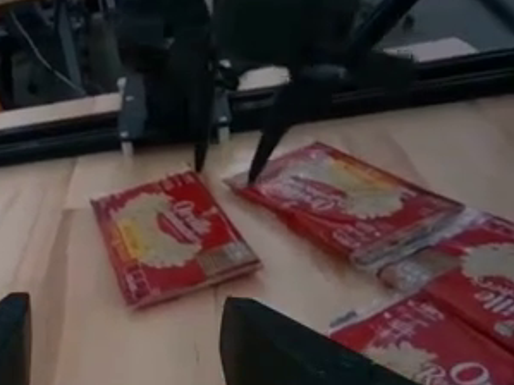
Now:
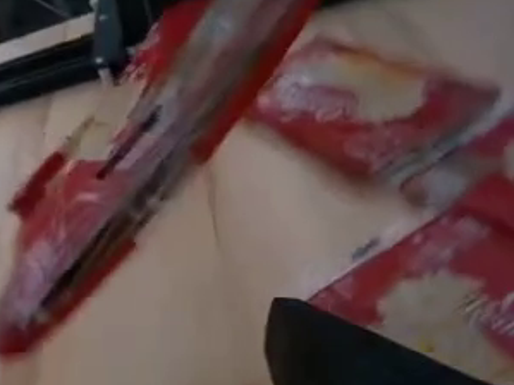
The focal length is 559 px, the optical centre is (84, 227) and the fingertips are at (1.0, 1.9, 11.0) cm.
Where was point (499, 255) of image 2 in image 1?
[451, 335]
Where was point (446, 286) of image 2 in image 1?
[406, 354]
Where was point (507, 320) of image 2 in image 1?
out of view
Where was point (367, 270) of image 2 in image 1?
[342, 335]
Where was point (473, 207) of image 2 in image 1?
[434, 294]
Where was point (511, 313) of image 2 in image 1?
[457, 381]
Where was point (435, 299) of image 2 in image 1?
[397, 364]
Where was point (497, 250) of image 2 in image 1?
[450, 330]
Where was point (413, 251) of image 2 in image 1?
[382, 324]
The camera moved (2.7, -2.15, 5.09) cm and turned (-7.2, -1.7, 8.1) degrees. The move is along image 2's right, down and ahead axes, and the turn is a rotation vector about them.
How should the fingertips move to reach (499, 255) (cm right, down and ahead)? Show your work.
In image 1: (451, 335)
Lens distortion: small
Without the rotation = (451, 335) rotated by (7.2, 1.7, -8.1) degrees = (478, 211)
Parallax in y = 211 − 255 = -44 px
Pixels from centre = 211 − 227 = -16 px
Depth = (focal length × move down − pixels from centre × move ahead) ÷ parallax = (559 × (-2.15) − (-16) × 5.09) ÷ (-44) = (-1201.85 − (-81.44)) ÷ (-44) = -1120.41 ÷ (-44) = 25.5 cm
Right of the camera ≈ 19.2 cm
Down from the camera ≈ 1.3 cm
From the fingertips = (right, down, depth) − fingertips = (19.2, 1.3, 25.5) − (1.0, 1.9, 11.0) = (18.2, -0.6, 14.5) cm
Is that point where the fingertips would close? no
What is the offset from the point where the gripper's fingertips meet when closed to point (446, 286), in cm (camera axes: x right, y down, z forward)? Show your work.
In image 1: (406, 354)
Lens distortion: small
Without the rotation = (406, 354) rotated by (7.2, 1.7, -8.1) degrees = (433, 236)
Parallax in y = 236 − 286 = -50 px
Pixels from centre = 236 − 227 = 9 px
Depth = (focal length × move down − pixels from centre × move ahead) ÷ parallax = (559 × (-2.15) − 9 × 5.09) ÷ (-50) = (-1201.85 − 45.81) ÷ (-50) = -1247.66 ÷ (-50) = 25.0 cm
Right of the camera ≈ 16.4 cm
Down from the camera ≈ 2.7 cm
From the fingertips = (right, down, depth) − fingertips = (16.4, 2.7, 25.0) − (1.0, 1.9, 11.0) = (15.4, 0.8, 14.0) cm
Is that point where the fingertips would close? no
